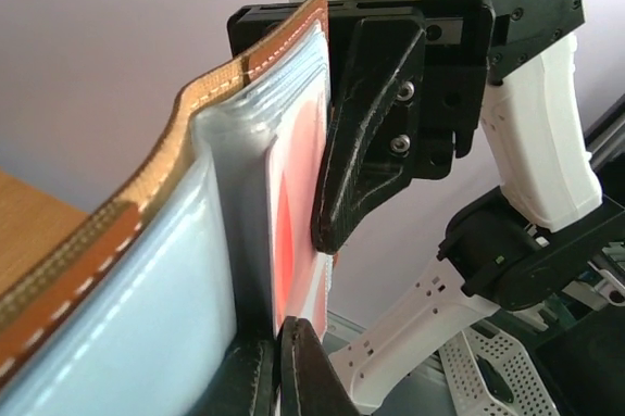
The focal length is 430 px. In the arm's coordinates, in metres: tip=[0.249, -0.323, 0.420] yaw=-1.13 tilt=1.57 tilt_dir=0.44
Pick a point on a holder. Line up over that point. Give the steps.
Holder: at (190, 118)
Where the gripper would land: (276, 341)
Error right in the picture ≈ -0.037 m
Error up in the picture ≈ 0.003 m
Picture right, in the arm's axes = (cos(yaw), sin(yaw)) = (cos(-1.13), sin(-1.13)) = (0.427, -0.904)
Picture up, in the arm's axes = (-sin(yaw), cos(yaw)) = (0.904, 0.427)
Move = error right × picture right + error up × picture up = -0.037 × (0.427, -0.904) + 0.003 × (0.904, 0.427) = (-0.013, 0.035) m
Goal = tip + move = (0.249, -0.323) + (-0.013, 0.035) = (0.236, -0.288) m
Length of the move = √((-0.013)² + 0.035²) = 0.037 m
Lined up before moving (within 0.02 m)? 0.037 ≥ 0.02, so no
